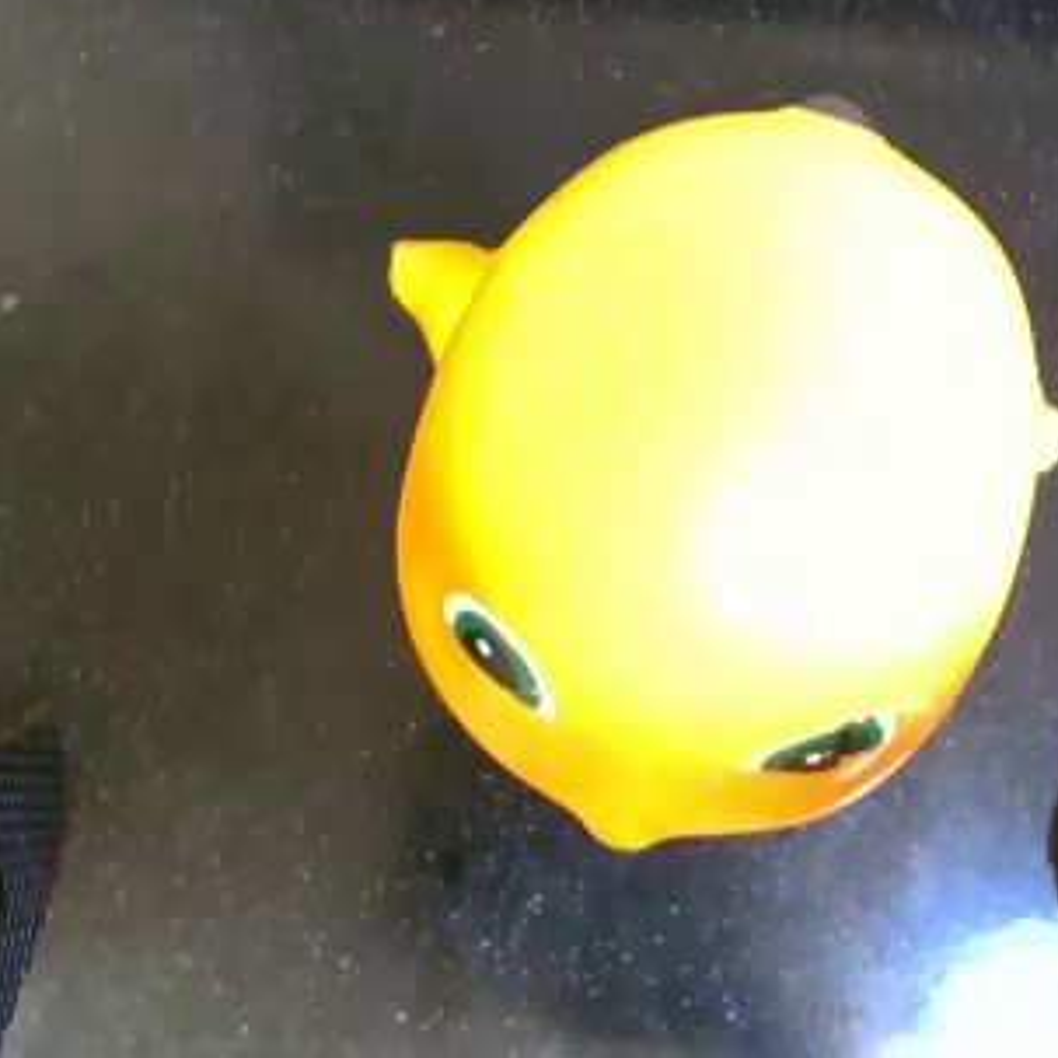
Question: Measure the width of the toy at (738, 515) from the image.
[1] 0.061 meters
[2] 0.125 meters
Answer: 1

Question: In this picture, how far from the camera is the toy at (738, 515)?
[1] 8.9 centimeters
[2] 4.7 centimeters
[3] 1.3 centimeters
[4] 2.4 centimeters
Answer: 1

